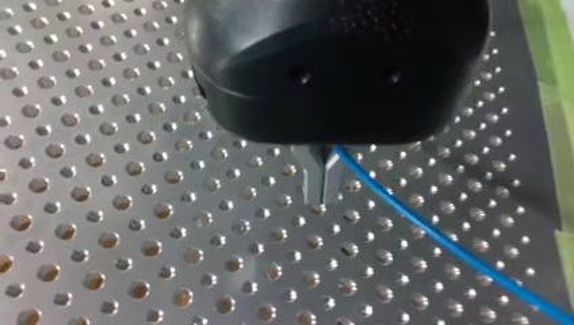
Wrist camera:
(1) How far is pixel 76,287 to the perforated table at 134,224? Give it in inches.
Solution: Approximately 1.5 inches.
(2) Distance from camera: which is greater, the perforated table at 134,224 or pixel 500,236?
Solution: Pixel 500,236 is deeper.
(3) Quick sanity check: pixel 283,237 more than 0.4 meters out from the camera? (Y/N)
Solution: N
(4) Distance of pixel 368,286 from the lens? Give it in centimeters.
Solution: That's 21.8 centimeters.
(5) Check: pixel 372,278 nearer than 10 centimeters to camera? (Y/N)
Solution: N
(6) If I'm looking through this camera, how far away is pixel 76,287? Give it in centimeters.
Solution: About 18.7 centimeters.
